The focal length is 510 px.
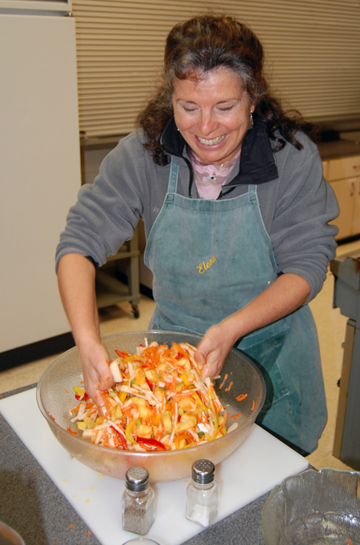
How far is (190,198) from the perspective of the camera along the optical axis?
4.35ft

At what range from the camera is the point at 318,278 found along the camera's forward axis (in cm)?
129

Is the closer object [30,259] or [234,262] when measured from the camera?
[234,262]

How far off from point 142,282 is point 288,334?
7.79 ft

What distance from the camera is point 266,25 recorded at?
13.1ft

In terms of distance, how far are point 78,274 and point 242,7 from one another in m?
3.28

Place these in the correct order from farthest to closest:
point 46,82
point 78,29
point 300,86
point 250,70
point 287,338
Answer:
1. point 300,86
2. point 78,29
3. point 46,82
4. point 287,338
5. point 250,70

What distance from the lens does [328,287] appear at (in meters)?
4.00

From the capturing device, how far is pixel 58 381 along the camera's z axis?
106 cm

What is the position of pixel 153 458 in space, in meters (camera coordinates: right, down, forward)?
(-0.04, 0.30, 0.81)

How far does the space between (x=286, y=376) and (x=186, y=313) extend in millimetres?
331

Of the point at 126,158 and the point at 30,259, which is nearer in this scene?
the point at 126,158

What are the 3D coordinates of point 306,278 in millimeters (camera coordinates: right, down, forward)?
(311, 14, 1264)

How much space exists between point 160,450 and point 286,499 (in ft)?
0.74

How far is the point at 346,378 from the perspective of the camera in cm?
187

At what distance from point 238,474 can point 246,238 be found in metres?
0.60

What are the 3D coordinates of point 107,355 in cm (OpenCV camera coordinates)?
(-15, 17, 104)

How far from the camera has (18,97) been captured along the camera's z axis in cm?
232

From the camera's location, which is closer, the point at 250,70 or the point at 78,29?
the point at 250,70

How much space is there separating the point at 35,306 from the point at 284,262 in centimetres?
171

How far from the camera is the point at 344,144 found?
4.95 m

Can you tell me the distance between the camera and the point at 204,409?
975mm

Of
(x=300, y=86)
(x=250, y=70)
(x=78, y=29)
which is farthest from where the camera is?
(x=300, y=86)
